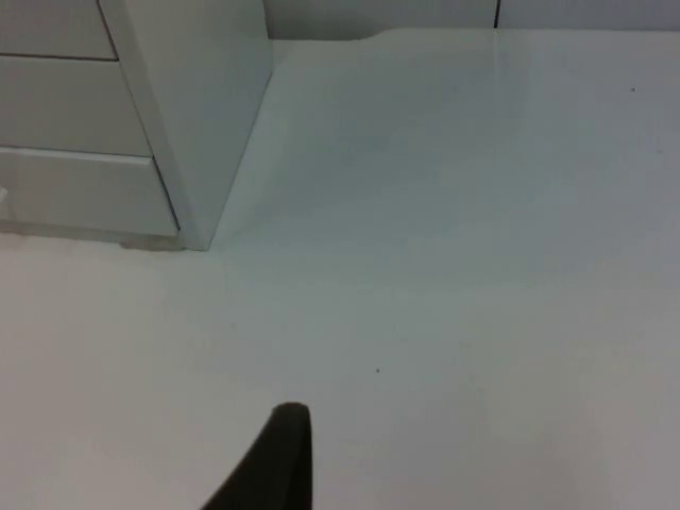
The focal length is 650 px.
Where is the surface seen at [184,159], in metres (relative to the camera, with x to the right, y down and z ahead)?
(-0.110, -0.081, 0.461)

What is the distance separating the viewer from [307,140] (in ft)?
2.005

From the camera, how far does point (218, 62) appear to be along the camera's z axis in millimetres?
518

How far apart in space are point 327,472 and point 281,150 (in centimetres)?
31.7

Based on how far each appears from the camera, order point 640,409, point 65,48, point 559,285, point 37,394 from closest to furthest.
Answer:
point 65,48, point 640,409, point 37,394, point 559,285

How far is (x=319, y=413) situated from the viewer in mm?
425

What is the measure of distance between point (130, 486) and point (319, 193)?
28.1cm

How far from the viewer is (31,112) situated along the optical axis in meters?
0.431

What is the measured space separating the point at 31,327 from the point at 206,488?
19.3 centimetres

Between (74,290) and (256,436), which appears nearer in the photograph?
(256,436)

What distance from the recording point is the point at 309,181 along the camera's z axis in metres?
0.574

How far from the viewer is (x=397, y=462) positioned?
401 millimetres

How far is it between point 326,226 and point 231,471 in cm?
21.9

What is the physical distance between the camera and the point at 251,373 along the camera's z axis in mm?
448

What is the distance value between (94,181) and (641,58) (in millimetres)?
547

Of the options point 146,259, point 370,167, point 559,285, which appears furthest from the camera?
point 370,167

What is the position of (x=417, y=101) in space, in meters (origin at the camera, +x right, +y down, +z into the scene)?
(0.077, -0.171, 0.642)

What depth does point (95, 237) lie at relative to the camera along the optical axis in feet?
1.744

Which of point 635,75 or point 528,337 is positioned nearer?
point 528,337

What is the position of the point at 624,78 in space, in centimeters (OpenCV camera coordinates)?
(28.4, -19.5, 65.0)

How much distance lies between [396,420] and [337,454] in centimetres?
4.4

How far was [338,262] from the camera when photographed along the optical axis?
0.509m

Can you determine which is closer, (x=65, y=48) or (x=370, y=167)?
(x=65, y=48)
